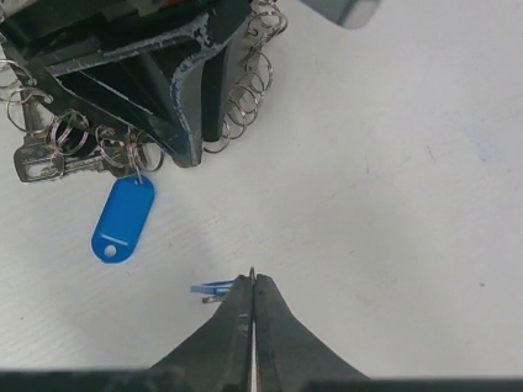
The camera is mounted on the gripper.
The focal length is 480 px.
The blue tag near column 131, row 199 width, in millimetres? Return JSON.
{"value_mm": 21}
